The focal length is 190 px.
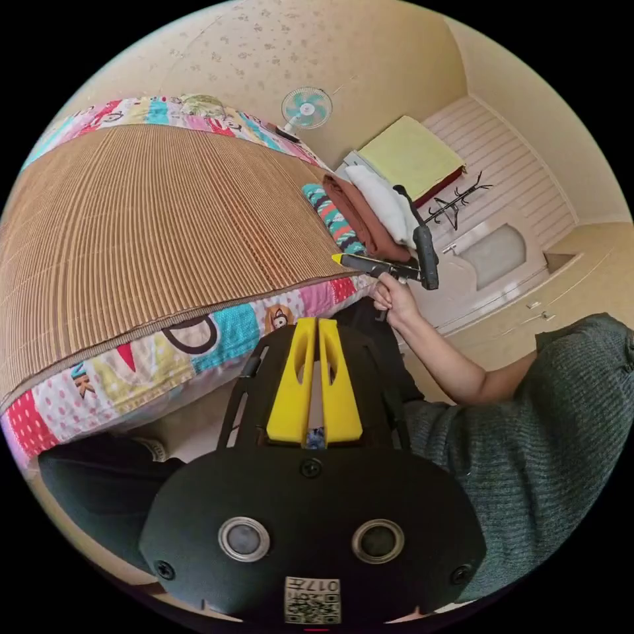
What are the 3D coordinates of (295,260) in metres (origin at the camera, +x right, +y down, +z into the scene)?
(-0.056, -0.147, 0.418)

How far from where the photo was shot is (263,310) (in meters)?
0.308

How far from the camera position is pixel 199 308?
231 millimetres

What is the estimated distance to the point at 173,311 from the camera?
0.203 meters

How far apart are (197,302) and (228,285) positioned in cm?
6.2

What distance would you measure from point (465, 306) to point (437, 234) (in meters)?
0.982

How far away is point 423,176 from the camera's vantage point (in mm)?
1472

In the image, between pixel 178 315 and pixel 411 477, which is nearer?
pixel 411 477

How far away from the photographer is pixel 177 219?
0.812 feet

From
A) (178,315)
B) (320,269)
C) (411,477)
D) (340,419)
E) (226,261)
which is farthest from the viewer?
(320,269)

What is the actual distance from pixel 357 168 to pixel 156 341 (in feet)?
2.595

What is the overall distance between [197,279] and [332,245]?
0.447 metres

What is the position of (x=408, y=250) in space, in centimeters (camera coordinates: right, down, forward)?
(34.8, -28.5, 65.2)

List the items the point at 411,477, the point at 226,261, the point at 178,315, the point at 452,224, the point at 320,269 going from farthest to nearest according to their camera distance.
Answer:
1. the point at 452,224
2. the point at 320,269
3. the point at 226,261
4. the point at 178,315
5. the point at 411,477

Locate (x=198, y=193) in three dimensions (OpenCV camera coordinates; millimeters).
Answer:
(-271, -291, 302)

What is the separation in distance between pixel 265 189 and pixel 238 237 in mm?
278

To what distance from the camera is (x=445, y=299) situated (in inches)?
83.07

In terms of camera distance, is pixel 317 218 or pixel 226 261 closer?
pixel 226 261

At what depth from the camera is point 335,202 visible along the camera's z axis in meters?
0.583

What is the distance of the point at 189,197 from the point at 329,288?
0.390 metres

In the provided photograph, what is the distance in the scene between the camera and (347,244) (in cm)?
58.8

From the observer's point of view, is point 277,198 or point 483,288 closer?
point 277,198

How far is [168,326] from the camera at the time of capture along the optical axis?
19.2 centimetres
